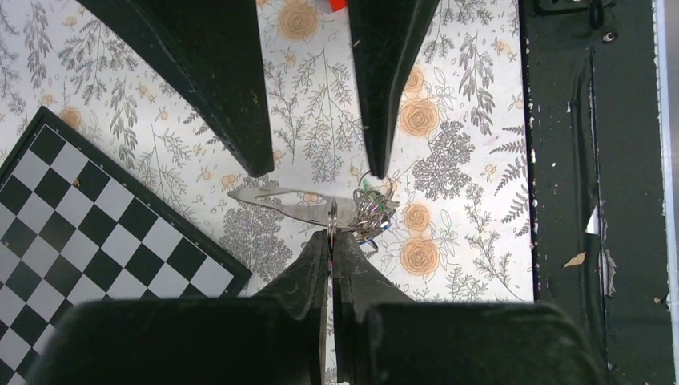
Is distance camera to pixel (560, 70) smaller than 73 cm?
yes
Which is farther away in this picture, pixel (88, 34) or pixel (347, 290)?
pixel (88, 34)
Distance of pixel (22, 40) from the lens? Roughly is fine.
about 42 cm
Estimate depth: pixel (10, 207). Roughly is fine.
about 40 cm
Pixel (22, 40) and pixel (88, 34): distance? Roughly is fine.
about 9 cm
